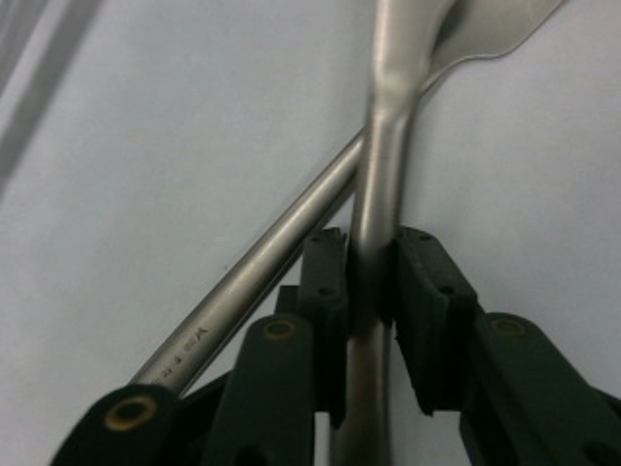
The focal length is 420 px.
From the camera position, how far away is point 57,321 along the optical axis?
0.12 metres

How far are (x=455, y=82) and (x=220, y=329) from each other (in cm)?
8.8

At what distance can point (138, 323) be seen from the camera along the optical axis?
12.0 centimetres

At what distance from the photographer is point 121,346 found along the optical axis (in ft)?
0.40

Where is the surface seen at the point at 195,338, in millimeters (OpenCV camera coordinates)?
(-31, 29, 116)

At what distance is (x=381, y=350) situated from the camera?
3.58 inches

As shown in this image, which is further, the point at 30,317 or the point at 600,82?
the point at 30,317

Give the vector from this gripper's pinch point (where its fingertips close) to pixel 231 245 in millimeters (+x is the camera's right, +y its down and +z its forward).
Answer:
(-37, -4, 1)

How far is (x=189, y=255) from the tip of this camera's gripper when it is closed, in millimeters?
49

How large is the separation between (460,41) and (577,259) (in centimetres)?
6.1

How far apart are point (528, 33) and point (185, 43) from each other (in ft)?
0.28

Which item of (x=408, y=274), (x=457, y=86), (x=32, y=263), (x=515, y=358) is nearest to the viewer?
(x=515, y=358)

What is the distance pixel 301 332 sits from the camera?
6.6 cm

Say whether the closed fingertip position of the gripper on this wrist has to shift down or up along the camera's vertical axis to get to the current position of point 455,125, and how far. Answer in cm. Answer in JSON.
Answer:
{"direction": "up", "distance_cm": 3.4}

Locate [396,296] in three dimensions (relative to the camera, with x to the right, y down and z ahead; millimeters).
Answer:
(18, 13, 88)

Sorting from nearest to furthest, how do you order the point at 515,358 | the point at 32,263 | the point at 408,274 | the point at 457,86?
the point at 515,358 → the point at 408,274 → the point at 457,86 → the point at 32,263

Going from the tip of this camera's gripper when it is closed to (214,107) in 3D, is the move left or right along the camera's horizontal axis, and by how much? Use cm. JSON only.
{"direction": "left", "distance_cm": 4.1}

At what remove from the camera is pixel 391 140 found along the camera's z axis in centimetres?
9.9

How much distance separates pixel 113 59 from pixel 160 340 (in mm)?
77

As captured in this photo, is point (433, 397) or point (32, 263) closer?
point (433, 397)

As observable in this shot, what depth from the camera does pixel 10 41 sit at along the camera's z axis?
117 millimetres

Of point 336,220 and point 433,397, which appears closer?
point 433,397

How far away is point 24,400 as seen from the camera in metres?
0.13

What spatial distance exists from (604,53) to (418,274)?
2.90 inches

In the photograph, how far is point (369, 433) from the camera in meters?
0.09

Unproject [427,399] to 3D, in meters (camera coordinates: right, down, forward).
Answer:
(0.020, 0.028, 0.071)

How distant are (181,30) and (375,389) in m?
0.10
